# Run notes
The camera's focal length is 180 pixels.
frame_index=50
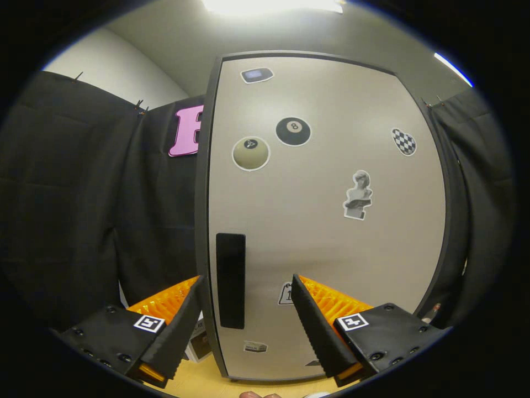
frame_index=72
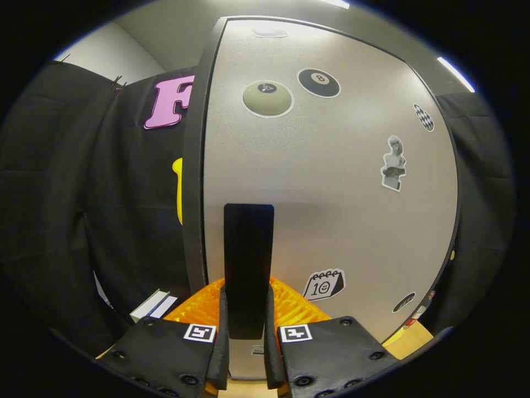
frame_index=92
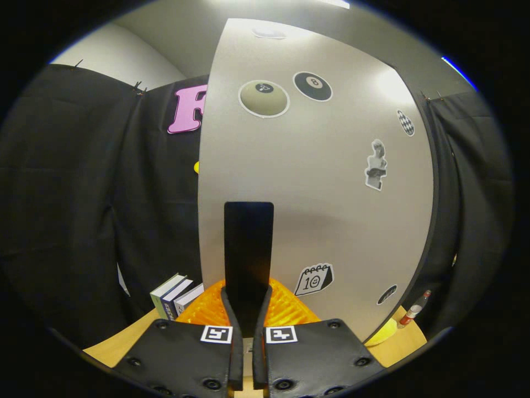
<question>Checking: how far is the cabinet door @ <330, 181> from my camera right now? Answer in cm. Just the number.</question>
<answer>15.8</answer>
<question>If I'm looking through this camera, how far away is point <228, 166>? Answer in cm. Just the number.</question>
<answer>14.1</answer>
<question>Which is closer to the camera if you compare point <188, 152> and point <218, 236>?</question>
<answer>point <218, 236></answer>
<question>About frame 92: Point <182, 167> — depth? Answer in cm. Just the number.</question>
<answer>61.8</answer>
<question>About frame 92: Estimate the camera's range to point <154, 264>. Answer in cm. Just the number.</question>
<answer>59.2</answer>
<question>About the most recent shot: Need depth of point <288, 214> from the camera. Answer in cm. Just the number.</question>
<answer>14.9</answer>
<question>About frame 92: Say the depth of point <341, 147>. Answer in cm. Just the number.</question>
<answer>16.0</answer>
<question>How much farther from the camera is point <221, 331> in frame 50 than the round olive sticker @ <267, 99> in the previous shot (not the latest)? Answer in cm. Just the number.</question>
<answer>4.0</answer>
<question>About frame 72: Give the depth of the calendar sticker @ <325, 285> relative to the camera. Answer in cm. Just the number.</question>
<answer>14.4</answer>
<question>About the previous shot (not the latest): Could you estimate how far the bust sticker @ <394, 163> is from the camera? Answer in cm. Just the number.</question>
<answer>14.4</answer>
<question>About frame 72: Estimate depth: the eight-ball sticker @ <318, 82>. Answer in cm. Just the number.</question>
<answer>13.7</answer>
